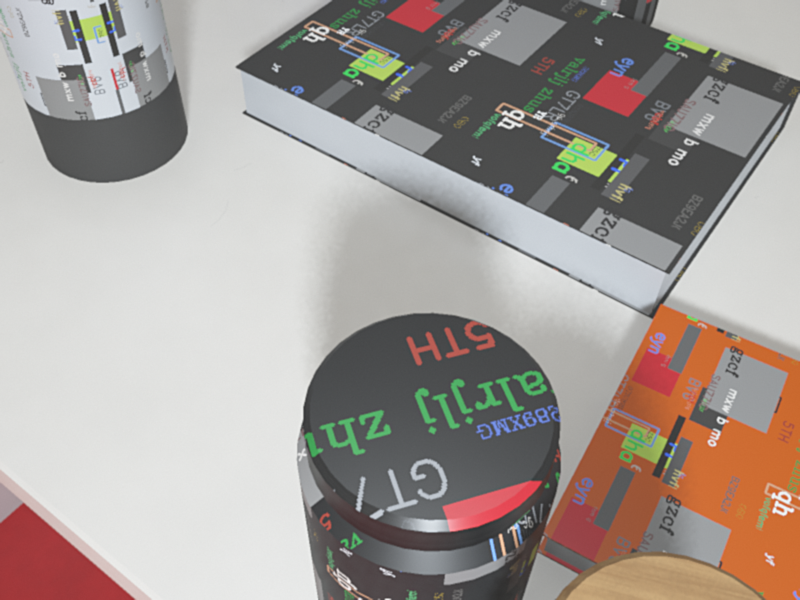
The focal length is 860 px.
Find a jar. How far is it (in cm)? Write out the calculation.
Position in the image: (427, 462)
Edge pixels: (297, 456), (560, 456)
Size in the image = 560 - 297 = 263 px
Real size: about 7.1 cm
Distance = focal length * real size / size in the image = 860 * 7.1 / 263 = 23.2 cm
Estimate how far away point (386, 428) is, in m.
0.22
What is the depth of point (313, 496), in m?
0.23
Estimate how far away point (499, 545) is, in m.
0.22
